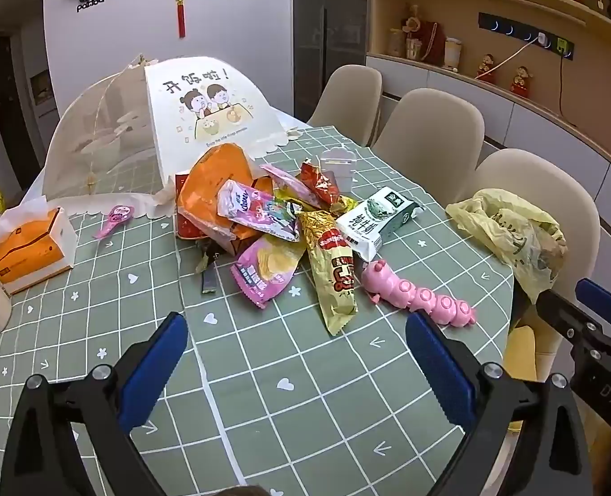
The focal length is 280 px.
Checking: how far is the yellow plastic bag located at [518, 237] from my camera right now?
32.6 centimeters
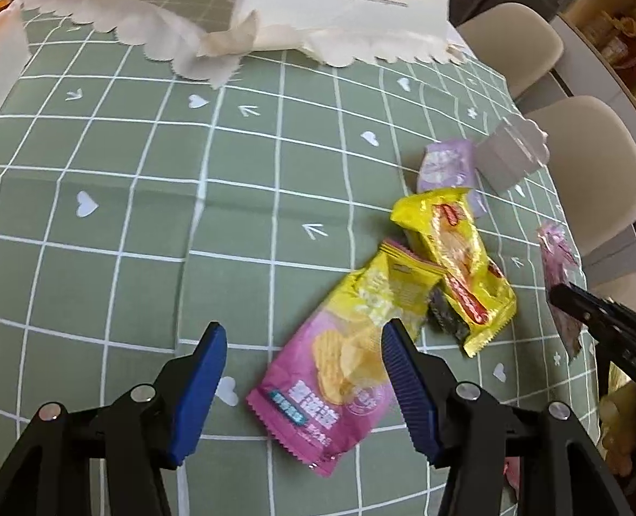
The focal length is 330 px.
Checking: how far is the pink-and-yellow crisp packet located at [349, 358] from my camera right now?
16.4 centimeters
